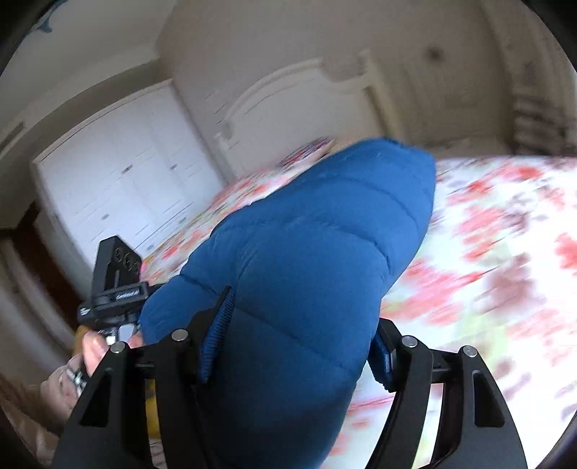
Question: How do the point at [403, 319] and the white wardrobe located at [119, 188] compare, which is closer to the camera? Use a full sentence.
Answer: Comparing the point at [403, 319] with the white wardrobe located at [119, 188], the nearer to the camera is the point at [403, 319].

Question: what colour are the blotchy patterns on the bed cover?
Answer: they're mostly pinkish red on a white background.

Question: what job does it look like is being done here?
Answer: handling or tidying a puffy fabric item

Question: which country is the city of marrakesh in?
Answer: morocco

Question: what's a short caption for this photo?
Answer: puffy navy bundle held over a bed

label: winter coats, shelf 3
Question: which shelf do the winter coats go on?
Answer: shelf 3

